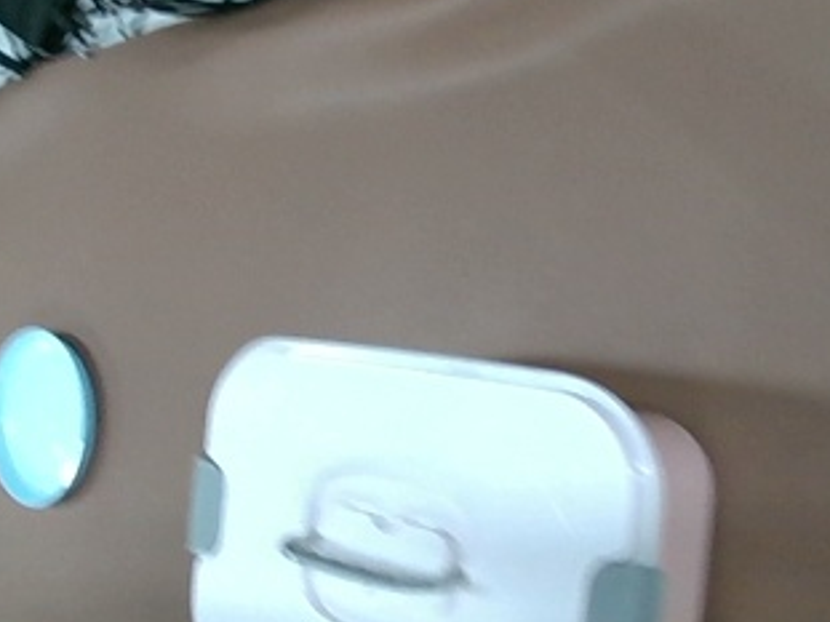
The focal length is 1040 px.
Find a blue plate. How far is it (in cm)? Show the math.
Position in the image: (38, 407)
Edge pixels: (40, 327), (40, 508)
Size in pixels = 508 - 327 = 181 px
Physical size ≈ 19.0 cm
Depth = focal length × physical size / size in pixels = 1040 × 19.0 / 181 = 109.2 cm
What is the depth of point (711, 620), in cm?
64.1
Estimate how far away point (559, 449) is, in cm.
53.3
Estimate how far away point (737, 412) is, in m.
0.634
